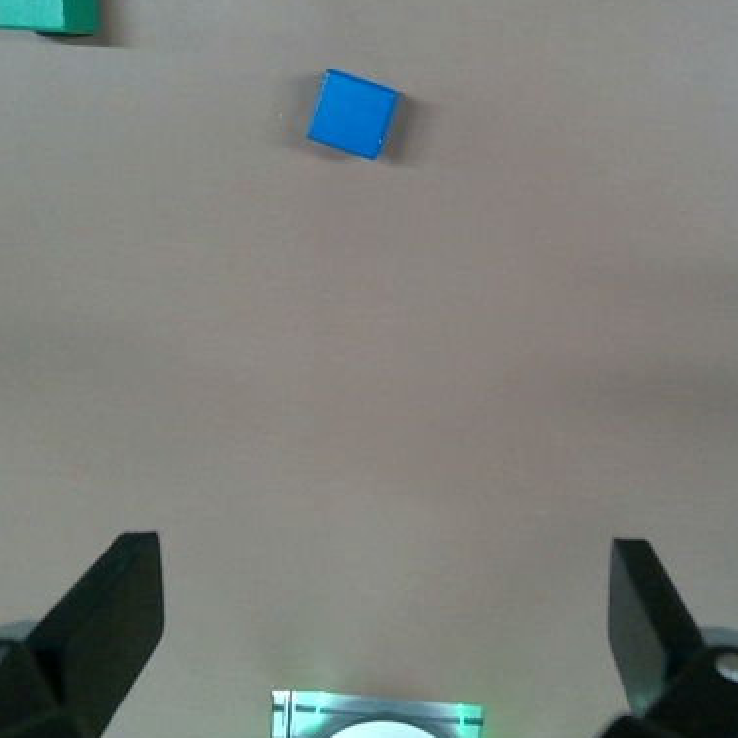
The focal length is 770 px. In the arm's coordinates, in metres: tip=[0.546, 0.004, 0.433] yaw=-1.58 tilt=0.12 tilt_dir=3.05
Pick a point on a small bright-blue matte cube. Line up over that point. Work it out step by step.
Small bright-blue matte cube: pixel (354, 107)
Going straight down, the gripper lands at: (430, 224)
Gap right in the picture ~ -0.050 m
Gap up in the picture ~ 0.089 m
Picture right, in the arm's axes = (cos(yaw), sin(yaw)) = (cos(-1.58), sin(-1.58)) = (-0.009, -1.000)
Picture up, in the arm's axes = (-sin(yaw), cos(yaw)) = (1.000, -0.009)
Move = gap right * picture right + gap up * picture up = -0.050 * (-0.009, -1.000) + 0.089 * (1.000, -0.009) = (0.089, 0.049) m
Target = tip + move = (0.546, 0.004) + (0.089, 0.049) = (0.635, 0.053) m
Distance to move = sqrt(0.089**2 + 0.049**2) = 0.102 m
Already lined up (within 0.02 m)? 0.102 >= 0.02, so no
